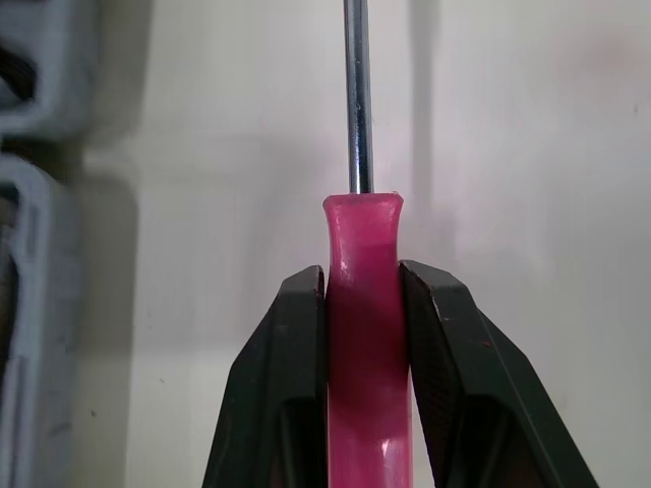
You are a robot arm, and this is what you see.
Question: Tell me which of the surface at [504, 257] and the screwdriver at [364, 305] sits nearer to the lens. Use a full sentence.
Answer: Of the surface at [504, 257] and the screwdriver at [364, 305], nearest the camera position is the screwdriver at [364, 305].

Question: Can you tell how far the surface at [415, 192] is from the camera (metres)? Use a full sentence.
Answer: In camera coordinates, the surface at [415, 192] has a depth of 0.134 metres.

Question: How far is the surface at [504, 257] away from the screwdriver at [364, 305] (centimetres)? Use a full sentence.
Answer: The real-world distance between the surface at [504, 257] and the screwdriver at [364, 305] is approximately 6.8 centimetres.

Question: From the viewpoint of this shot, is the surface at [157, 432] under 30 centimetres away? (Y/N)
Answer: Y

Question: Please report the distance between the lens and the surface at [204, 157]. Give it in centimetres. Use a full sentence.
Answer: The surface at [204, 157] appears at a camera distance of 13.0 centimetres.

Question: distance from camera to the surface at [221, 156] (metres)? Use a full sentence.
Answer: The surface at [221, 156] lies at roughly 0.130 metres from the camera.

